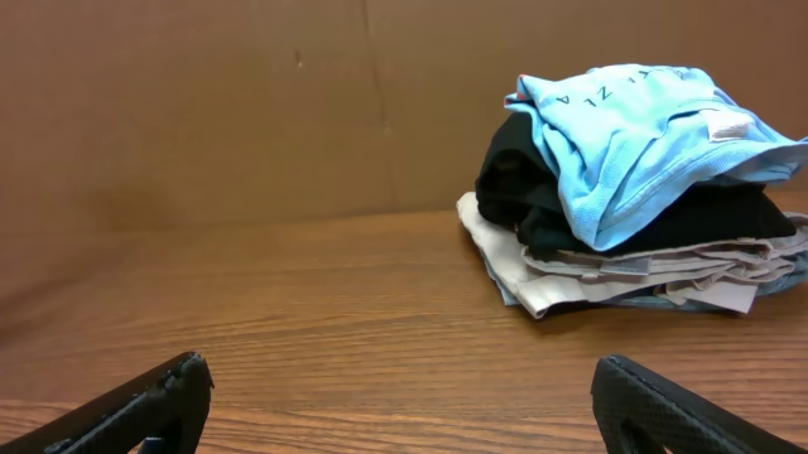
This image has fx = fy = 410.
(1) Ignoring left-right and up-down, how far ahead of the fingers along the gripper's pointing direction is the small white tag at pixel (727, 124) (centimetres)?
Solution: About 22.2cm
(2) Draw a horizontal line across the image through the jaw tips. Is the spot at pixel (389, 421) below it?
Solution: Yes
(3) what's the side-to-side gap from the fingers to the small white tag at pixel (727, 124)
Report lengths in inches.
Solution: 9.1in right
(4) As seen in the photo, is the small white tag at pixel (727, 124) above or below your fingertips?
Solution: Above
